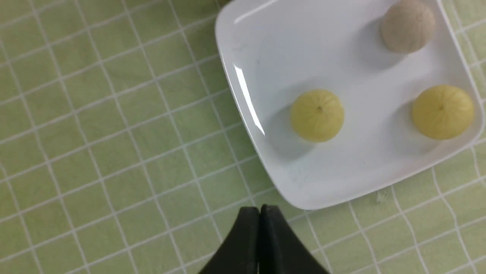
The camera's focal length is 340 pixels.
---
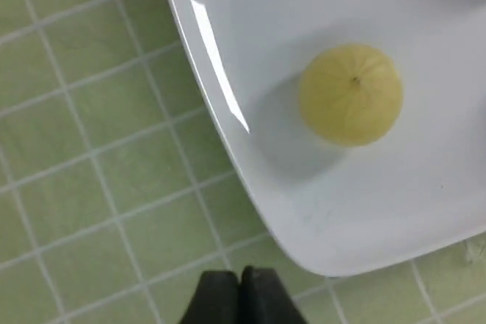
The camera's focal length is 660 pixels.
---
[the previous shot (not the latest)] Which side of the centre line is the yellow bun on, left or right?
right
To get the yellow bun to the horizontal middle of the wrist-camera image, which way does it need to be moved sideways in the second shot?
left
